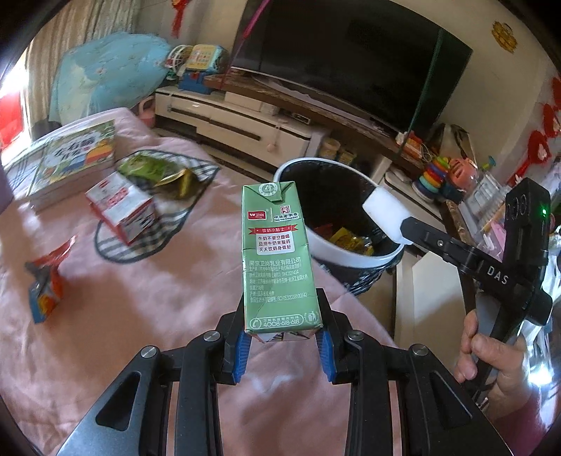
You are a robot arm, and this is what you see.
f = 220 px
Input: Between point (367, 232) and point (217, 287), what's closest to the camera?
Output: point (217, 287)
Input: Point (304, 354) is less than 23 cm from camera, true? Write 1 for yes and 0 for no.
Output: 1
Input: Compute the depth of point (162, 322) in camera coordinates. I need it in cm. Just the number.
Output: 13.2
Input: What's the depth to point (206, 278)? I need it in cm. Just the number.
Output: 16.3
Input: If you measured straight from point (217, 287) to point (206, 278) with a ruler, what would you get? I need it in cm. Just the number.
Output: 1.2
